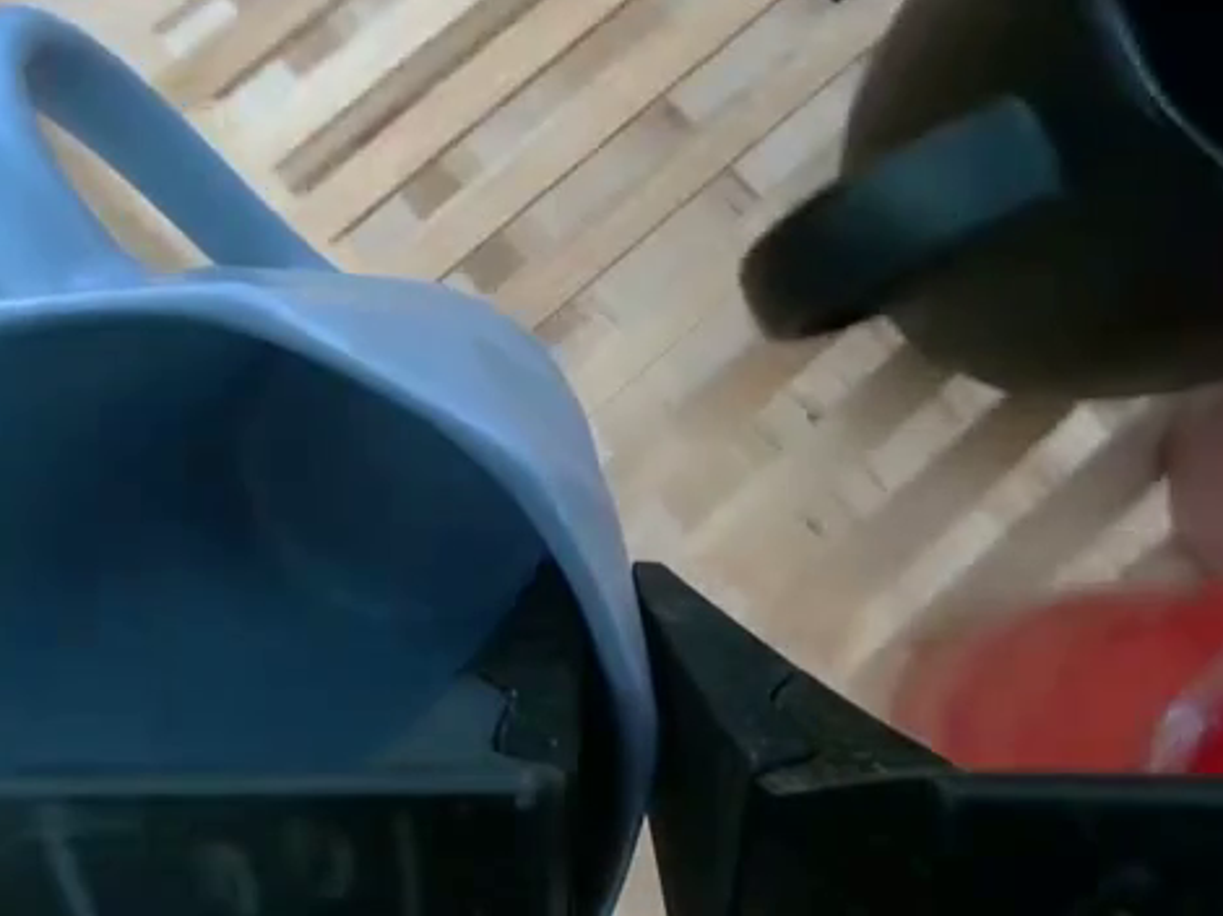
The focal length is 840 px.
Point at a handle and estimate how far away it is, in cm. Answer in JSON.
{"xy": [870, 225], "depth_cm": 15.0}
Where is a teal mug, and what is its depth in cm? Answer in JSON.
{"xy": [178, 511], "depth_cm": 13.1}
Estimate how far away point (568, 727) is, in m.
0.065
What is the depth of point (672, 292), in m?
0.364
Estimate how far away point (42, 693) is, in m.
0.113
